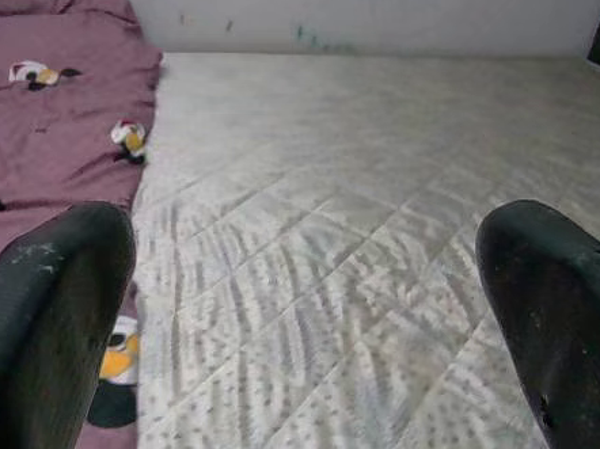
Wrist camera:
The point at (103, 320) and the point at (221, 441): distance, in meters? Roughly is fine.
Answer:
The Euclidean distance from the point at (103, 320) to the point at (221, 441) measures 0.47 meters.
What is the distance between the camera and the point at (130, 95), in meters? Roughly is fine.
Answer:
The point at (130, 95) lies at roughly 1.03 meters from the camera.
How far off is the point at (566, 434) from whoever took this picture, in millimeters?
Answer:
Measured from the camera, the point at (566, 434) is 79 millimeters away.
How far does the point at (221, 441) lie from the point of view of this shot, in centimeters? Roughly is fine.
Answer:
In camera coordinates, the point at (221, 441) has a depth of 52 centimeters.
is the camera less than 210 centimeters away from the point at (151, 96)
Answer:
yes
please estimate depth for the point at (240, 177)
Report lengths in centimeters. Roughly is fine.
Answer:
In camera coordinates, the point at (240, 177) has a depth of 89 centimeters.
